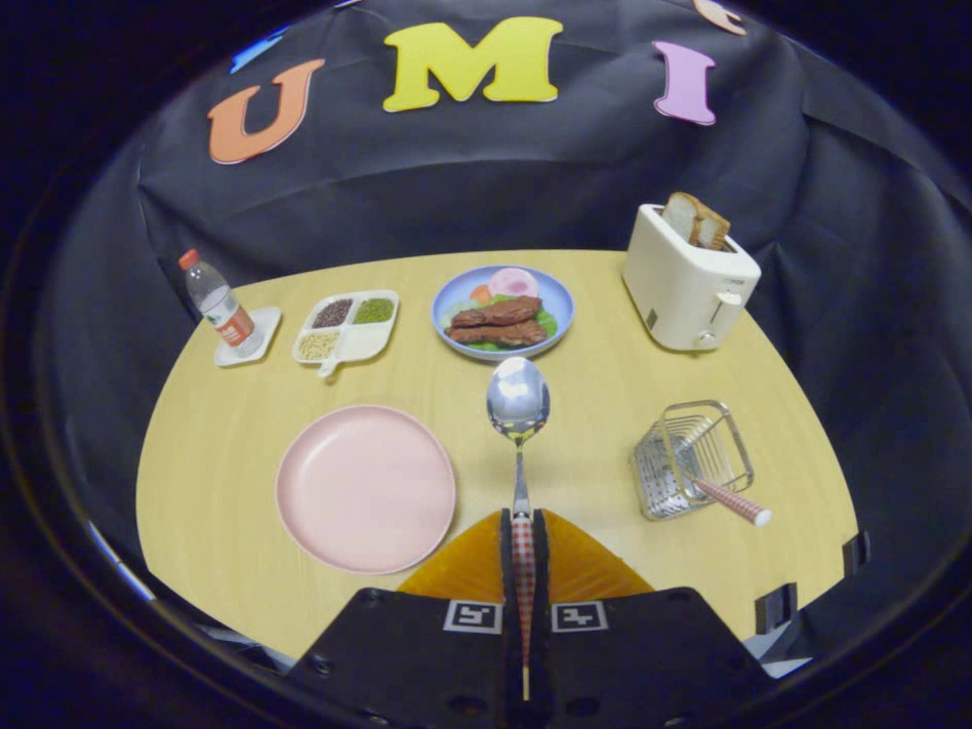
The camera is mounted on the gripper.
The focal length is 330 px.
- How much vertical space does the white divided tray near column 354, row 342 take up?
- In this pose, the height of the white divided tray near column 354, row 342 is 2.0 cm.
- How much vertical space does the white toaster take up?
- In this pose, the height of the white toaster is 17.2 cm.
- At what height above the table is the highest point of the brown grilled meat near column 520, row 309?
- Measured up from the table, the highest point of the brown grilled meat near column 520, row 309 is at 4.4 cm.
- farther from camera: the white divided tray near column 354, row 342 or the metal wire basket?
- Of the white divided tray near column 354, row 342 and the metal wire basket, the one with the larger depth is the white divided tray.
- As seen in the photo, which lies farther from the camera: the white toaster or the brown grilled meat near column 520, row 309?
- Between the white toaster and the brown grilled meat near column 520, row 309, the one lying at greater depth is the brown grilled meat.
